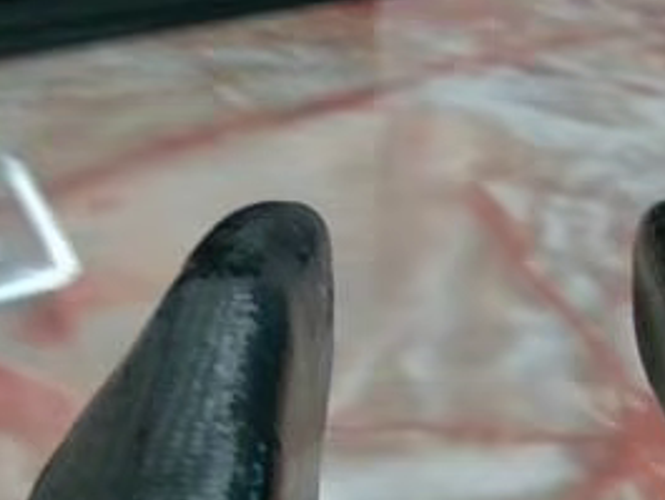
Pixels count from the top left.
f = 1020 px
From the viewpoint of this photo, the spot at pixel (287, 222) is 85 mm away.
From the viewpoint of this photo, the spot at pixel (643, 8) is 653 mm away.
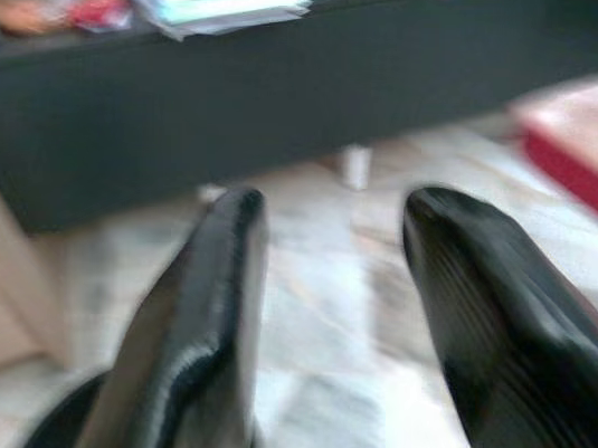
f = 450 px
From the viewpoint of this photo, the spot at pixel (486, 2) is 868 mm away.
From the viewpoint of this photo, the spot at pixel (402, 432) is 759 mm away.
